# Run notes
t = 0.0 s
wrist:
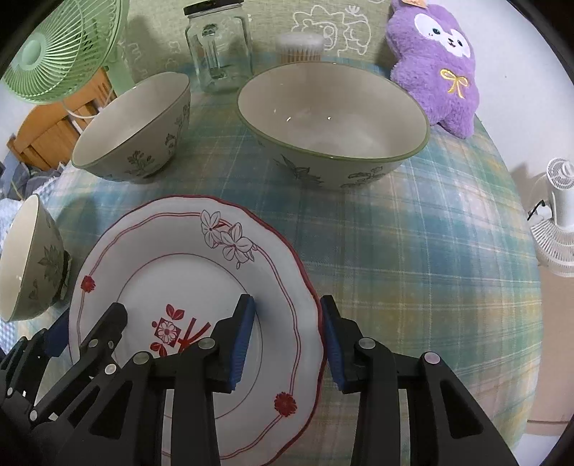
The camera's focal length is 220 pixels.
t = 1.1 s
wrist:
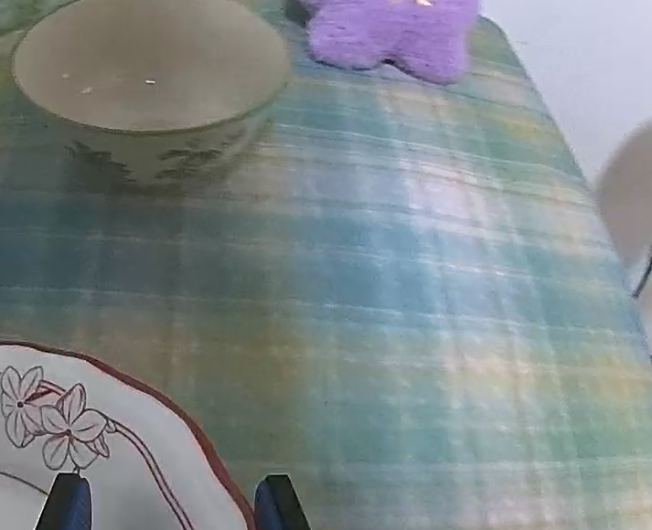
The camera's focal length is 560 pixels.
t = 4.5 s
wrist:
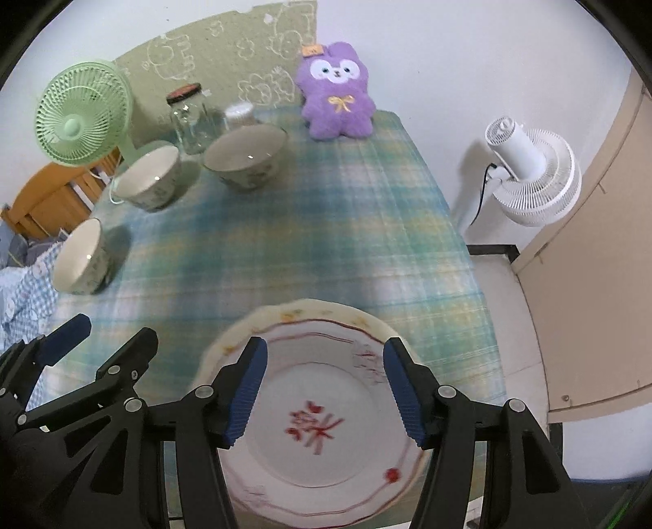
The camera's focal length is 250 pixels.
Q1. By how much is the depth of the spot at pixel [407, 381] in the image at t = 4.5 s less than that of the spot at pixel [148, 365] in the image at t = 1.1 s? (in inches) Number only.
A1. 5.1

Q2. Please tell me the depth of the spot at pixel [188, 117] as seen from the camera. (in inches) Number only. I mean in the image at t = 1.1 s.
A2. 10.8

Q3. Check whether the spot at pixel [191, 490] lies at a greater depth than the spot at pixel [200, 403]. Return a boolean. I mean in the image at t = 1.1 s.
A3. False

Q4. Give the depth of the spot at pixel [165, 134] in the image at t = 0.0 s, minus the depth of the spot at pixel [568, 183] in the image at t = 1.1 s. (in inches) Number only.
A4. -9.1

